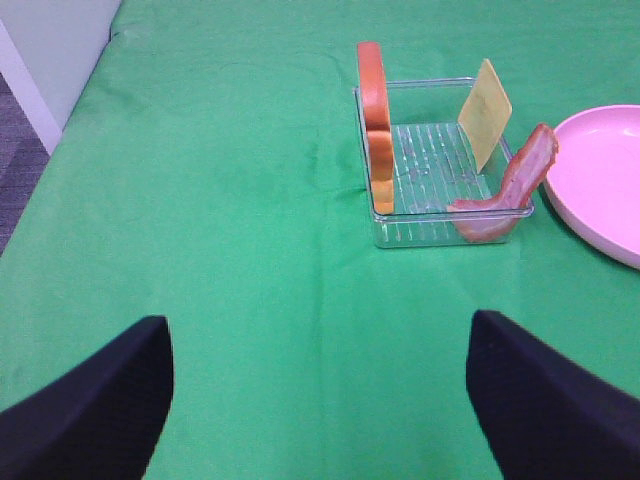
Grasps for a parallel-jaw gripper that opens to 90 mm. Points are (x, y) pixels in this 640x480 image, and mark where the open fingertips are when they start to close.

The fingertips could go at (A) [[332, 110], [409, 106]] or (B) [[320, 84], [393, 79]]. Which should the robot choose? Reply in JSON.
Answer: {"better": "A", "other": "off_balance"}

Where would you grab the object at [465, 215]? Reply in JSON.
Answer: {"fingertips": [[455, 146], [561, 165]]}

